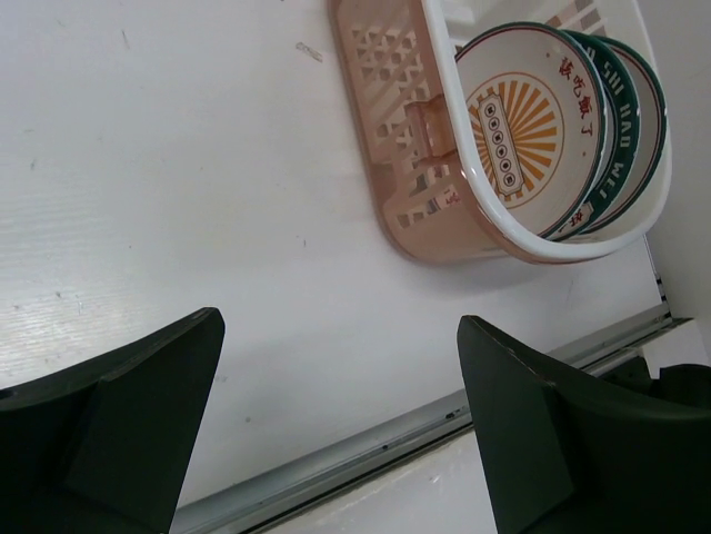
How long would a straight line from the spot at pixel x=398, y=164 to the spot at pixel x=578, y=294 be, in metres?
0.367
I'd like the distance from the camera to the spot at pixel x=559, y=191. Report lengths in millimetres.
361
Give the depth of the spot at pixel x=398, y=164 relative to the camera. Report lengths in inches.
15.5
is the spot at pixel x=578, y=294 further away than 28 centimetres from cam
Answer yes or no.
Yes.
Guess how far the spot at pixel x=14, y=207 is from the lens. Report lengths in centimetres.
30.4
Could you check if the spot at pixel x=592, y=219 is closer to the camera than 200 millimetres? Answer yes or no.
No.
